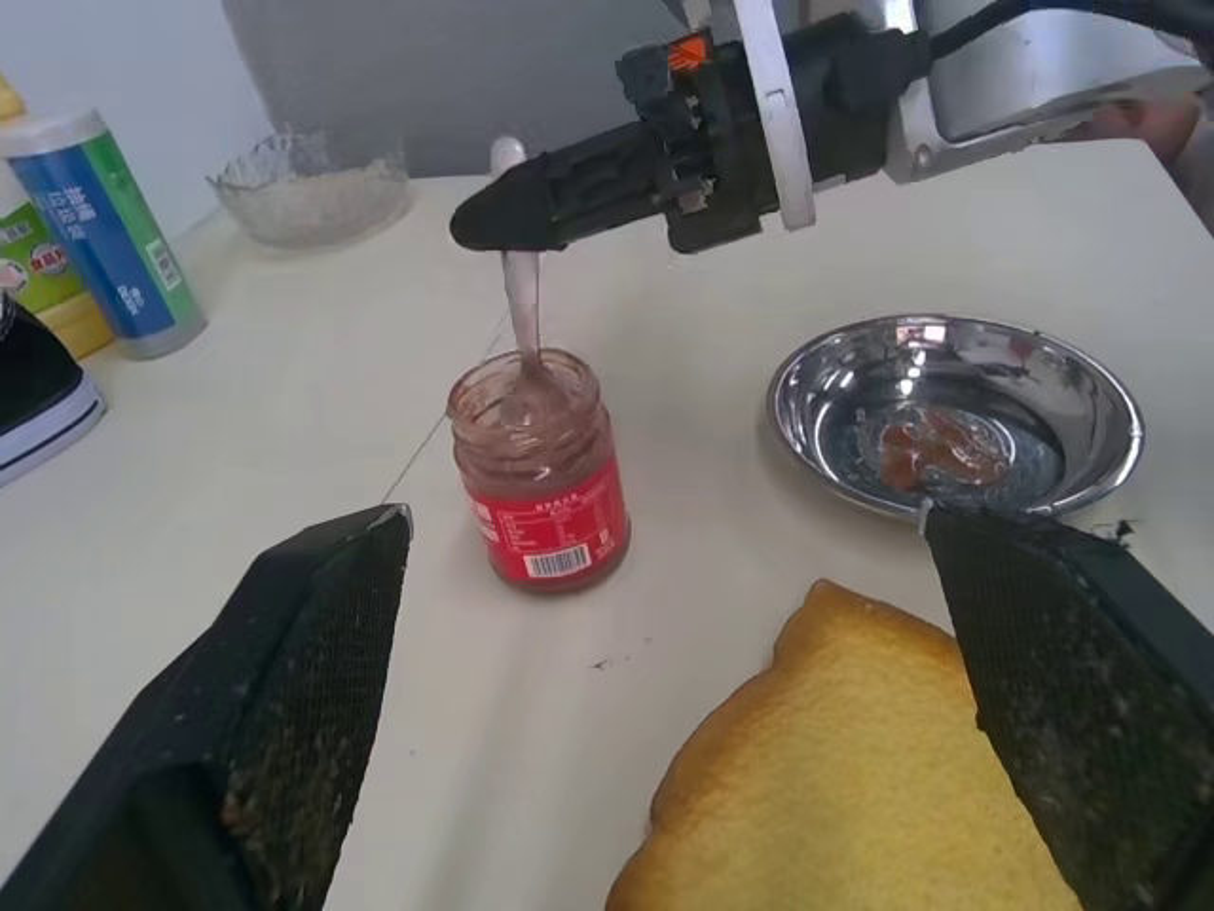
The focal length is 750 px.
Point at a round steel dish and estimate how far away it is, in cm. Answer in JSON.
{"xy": [1063, 388], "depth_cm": 29.7}
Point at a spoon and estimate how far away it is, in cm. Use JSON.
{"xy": [518, 304], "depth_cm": 25.4}
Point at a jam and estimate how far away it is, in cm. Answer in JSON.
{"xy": [541, 469], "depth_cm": 23.6}
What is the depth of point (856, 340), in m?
0.330
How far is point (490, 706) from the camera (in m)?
0.245
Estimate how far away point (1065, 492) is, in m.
0.259
